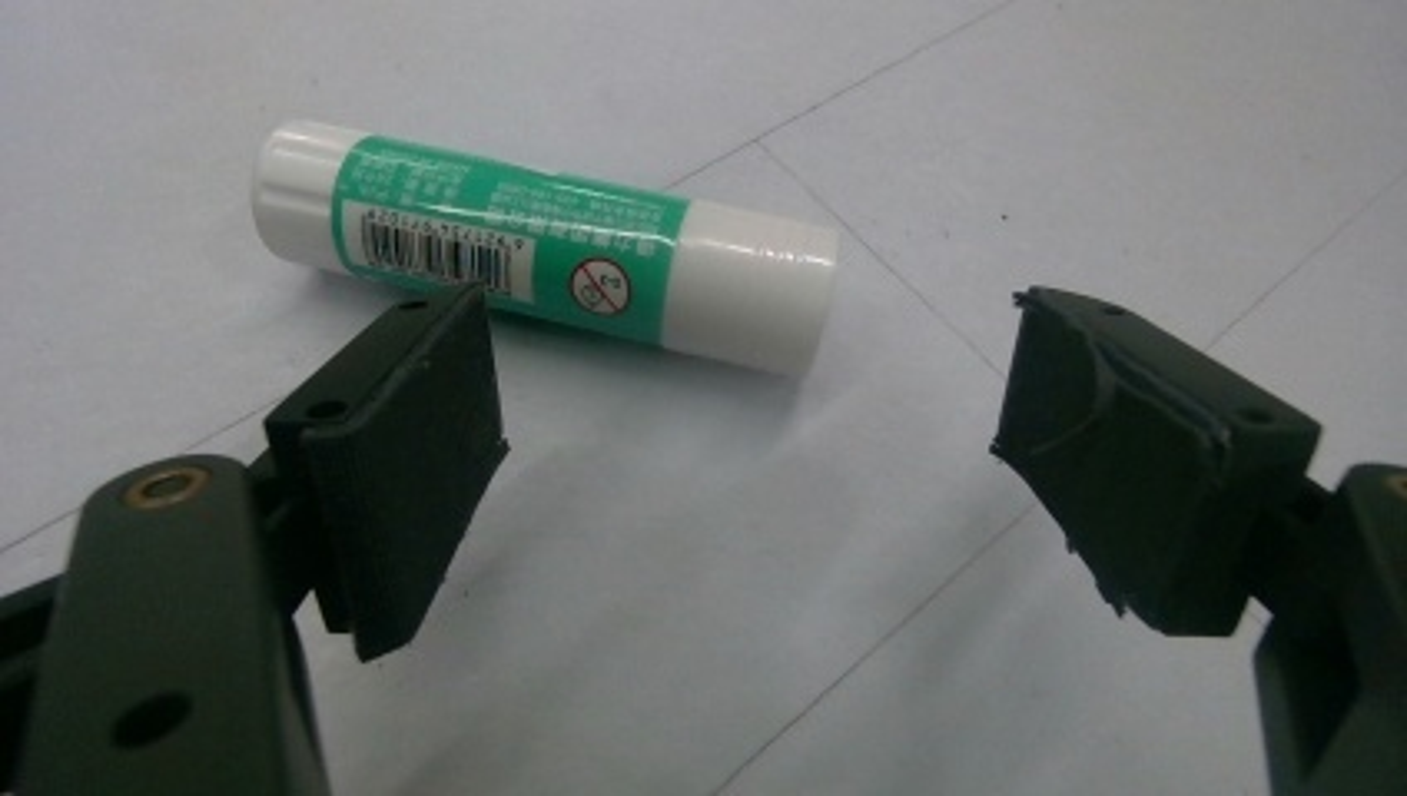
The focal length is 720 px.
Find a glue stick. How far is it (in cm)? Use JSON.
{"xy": [695, 276], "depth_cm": 11.6}
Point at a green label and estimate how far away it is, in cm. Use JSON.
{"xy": [446, 217], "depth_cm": 11.6}
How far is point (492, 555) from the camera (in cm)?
11.5
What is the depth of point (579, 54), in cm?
16.6
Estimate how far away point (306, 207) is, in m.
0.119
